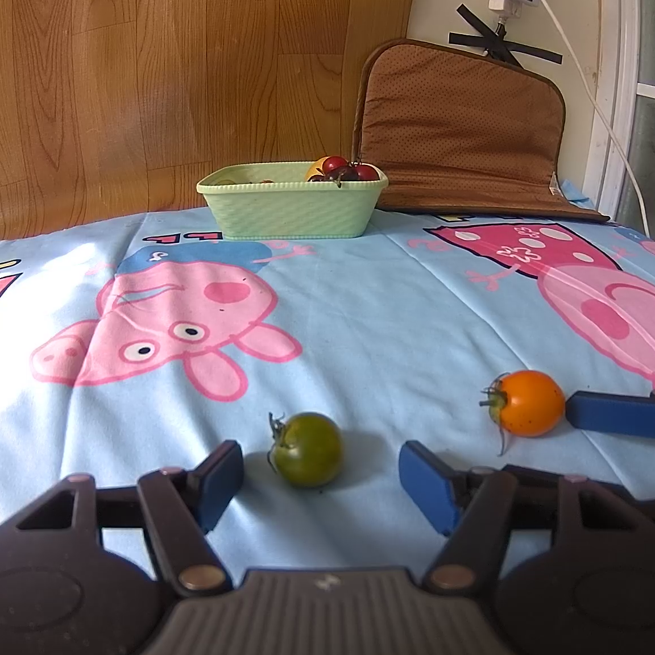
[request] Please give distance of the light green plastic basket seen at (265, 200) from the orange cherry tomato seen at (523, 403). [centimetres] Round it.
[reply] Approximately 27 cm
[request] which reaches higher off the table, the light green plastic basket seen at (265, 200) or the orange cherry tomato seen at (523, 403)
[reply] The light green plastic basket
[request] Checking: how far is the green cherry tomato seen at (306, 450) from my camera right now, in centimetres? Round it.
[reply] Approximately 14 cm
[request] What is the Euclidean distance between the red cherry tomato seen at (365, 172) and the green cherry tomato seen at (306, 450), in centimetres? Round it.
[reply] Approximately 30 cm
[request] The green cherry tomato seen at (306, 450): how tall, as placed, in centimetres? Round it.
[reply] Approximately 2 cm
